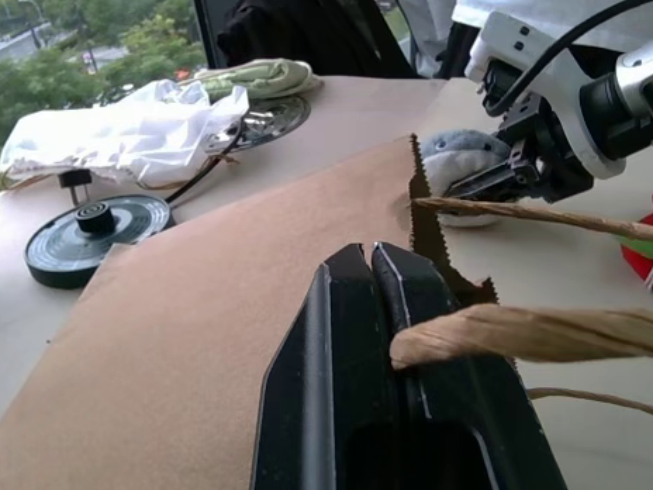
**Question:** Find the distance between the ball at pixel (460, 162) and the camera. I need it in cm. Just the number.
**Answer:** 33.7

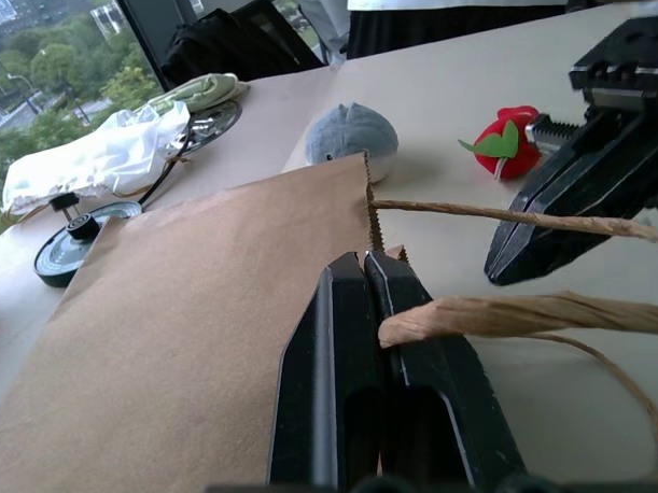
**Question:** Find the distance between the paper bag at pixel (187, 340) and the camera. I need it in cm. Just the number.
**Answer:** 13.8

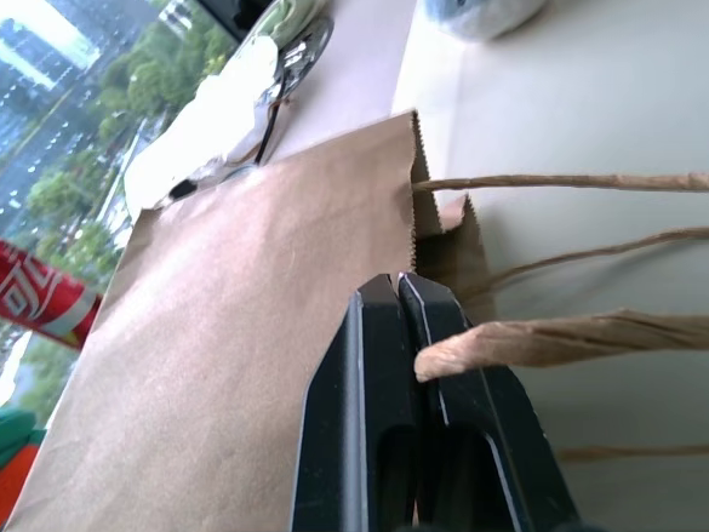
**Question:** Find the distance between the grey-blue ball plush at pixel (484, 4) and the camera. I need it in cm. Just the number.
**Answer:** 25.2

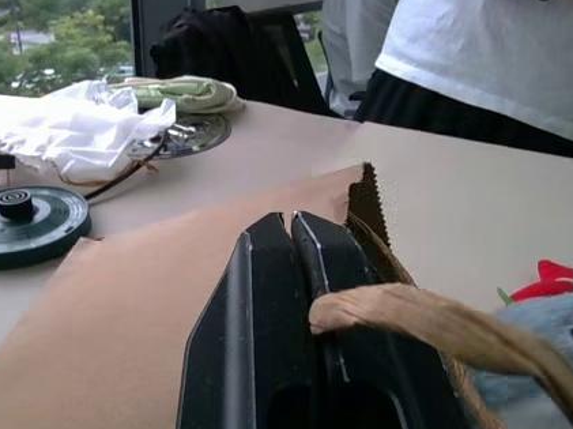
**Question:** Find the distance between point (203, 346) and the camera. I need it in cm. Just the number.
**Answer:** 6.3

